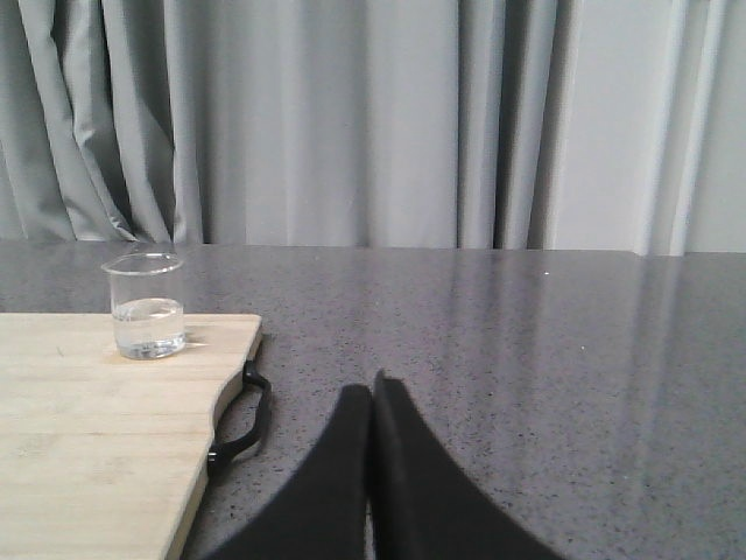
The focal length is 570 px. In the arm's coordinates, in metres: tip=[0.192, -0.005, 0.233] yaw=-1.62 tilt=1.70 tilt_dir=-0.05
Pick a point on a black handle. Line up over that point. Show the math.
Black handle: at (241, 418)
Spot straight below the gripper: below the image
Error right in the image ≈ -0.081 m
Error up in the image ≈ 0.209 m
Image right, in the arm's axes = (cos(yaw), sin(yaw)) = (cos(-1.62), sin(-1.62)) = (-0.049, -0.999)
Image up, in the arm's axes = (-sin(yaw), cos(yaw)) = (0.999, -0.049)
Move = error right * image right + error up * image up = -0.081 * (-0.049, -0.999) + 0.209 * (0.999, -0.049) = (0.213, 0.071) m
Target = tip + move = (0.192, -0.005) + (0.213, 0.071) = (0.405, 0.066) m
Distance to move = sqrt(0.213^2 + 0.071^2) = 0.225 m
Lined up before moving (within 0.02 m)? 0.225 >= 0.02, so no
